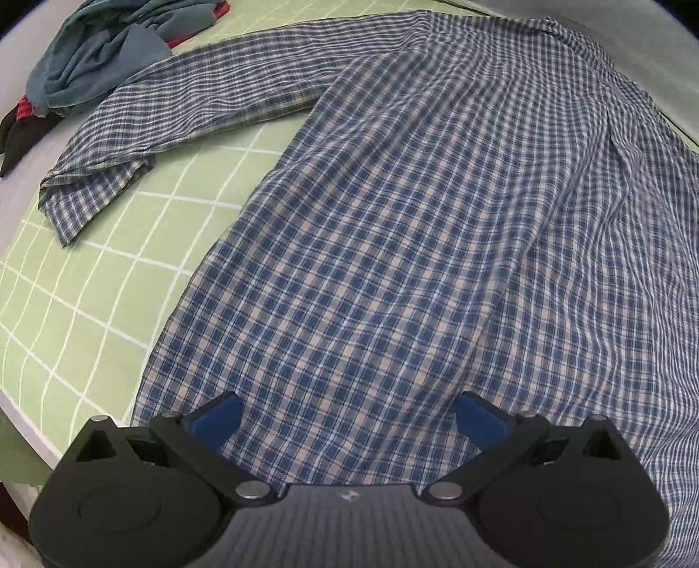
What depth would a depth sensor at the camera report for the surface at column 191, row 180?
20.8 cm

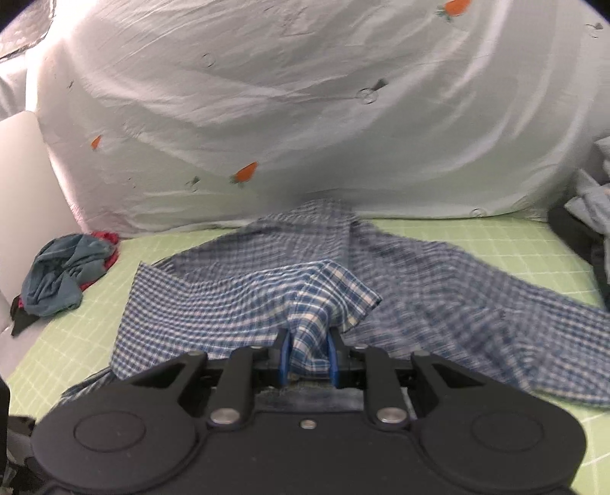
What depth would a depth sensor at the camera report for the surface at column 462, row 149?
39.0 cm

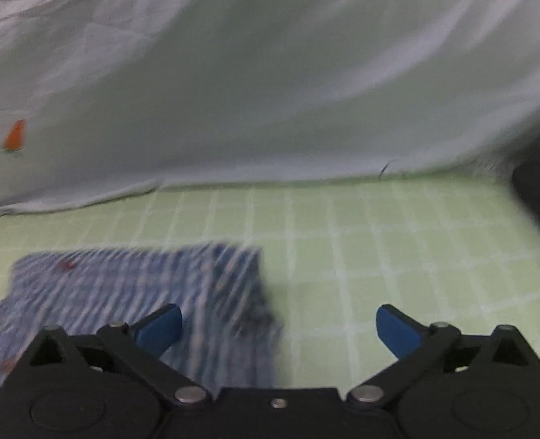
What depth would a depth sensor at the camera report for the surface at column 441, row 171?
32.7 cm

